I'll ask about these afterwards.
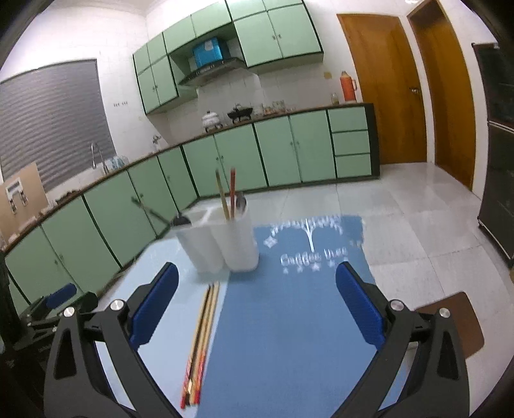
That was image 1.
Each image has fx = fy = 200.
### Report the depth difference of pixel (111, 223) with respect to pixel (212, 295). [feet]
Approx. 3.1 ft

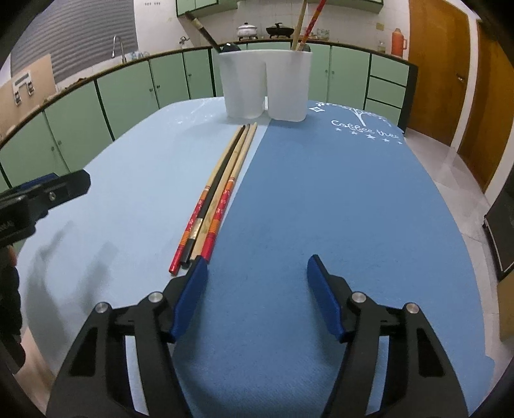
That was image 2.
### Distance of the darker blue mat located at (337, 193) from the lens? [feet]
Approx. 0.6 ft

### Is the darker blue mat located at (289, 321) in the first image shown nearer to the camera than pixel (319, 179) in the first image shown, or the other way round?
The darker blue mat located at (289, 321) in the first image shown

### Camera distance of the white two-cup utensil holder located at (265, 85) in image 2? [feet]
Approx. 0.9 ft

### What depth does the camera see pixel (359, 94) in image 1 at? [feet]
Approx. 5.8 ft

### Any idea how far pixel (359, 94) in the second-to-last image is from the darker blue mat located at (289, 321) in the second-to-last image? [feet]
Approx. 8.0 ft

